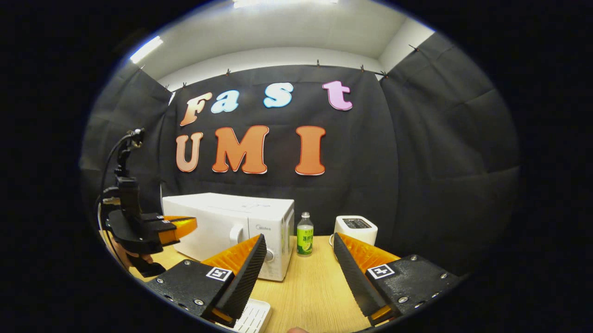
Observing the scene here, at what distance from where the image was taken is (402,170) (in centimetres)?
68.9

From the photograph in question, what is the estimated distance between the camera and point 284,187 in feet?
2.476

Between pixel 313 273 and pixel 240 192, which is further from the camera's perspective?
pixel 240 192

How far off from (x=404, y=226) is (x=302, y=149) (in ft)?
2.482

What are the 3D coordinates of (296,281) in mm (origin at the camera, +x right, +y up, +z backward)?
(-5, -366, -309)

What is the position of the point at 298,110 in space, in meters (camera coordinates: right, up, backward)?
(0.001, 0.394, -0.789)

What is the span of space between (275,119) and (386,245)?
42.96 inches

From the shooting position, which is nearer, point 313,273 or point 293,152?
point 313,273

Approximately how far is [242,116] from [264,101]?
176 mm

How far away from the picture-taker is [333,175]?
0.750 meters

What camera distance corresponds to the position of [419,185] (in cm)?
56.7

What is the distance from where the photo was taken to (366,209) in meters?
0.720

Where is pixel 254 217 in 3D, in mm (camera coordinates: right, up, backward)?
(-97, -120, -303)

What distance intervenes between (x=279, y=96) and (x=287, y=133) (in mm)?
305

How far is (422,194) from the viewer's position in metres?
0.536

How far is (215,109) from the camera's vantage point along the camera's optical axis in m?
0.816

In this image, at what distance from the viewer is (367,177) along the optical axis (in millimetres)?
737

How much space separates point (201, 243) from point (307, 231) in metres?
0.359

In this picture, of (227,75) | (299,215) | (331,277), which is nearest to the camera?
(331,277)

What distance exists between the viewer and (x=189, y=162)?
2.577 feet

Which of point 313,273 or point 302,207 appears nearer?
point 313,273

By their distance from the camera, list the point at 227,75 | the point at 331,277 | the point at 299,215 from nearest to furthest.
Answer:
the point at 331,277 → the point at 299,215 → the point at 227,75

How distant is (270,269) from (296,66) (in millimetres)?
1287
